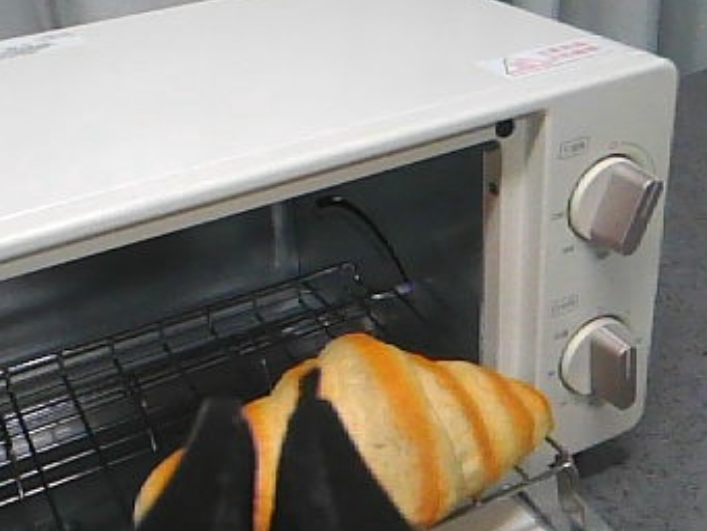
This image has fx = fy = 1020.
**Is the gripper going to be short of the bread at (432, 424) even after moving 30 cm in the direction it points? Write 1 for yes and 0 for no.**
0

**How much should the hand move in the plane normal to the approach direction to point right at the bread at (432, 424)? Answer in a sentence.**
To center the bread at (432, 424) on the tool axis, the gripper moves 5.8 cm to the right and 12.3 cm down.

